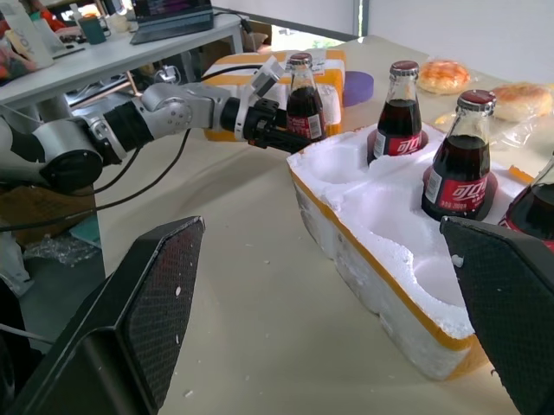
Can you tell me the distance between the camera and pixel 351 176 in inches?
15.28

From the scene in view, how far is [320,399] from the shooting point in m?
0.280

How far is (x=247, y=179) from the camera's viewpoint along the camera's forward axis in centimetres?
52.8

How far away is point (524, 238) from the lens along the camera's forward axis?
7.5cm

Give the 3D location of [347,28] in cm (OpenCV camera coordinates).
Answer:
(22.9, -56.0, 106.5)

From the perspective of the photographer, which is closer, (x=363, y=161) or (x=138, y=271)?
(x=138, y=271)

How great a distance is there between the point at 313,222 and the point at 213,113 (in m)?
0.205

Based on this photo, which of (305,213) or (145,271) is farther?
(305,213)

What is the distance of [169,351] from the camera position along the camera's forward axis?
73 mm

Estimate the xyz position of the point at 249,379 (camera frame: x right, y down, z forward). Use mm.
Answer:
(-22, 153, 301)

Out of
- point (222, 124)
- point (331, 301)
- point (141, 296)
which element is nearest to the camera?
point (141, 296)

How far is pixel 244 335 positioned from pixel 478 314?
28.1 centimetres

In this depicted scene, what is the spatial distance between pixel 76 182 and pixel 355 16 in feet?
3.092

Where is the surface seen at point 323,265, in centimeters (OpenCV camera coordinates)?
(5.5, 6.6, 38.3)

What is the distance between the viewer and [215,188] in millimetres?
521

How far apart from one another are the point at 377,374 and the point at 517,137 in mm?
412

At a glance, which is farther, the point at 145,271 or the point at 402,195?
the point at 402,195

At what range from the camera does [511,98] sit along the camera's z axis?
20.36 inches

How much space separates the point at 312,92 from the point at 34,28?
1412mm

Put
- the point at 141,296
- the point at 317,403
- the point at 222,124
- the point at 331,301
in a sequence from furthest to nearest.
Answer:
the point at 222,124 → the point at 331,301 → the point at 317,403 → the point at 141,296

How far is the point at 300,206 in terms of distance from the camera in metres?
0.397

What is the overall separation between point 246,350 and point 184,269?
0.873ft

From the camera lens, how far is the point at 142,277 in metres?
0.065
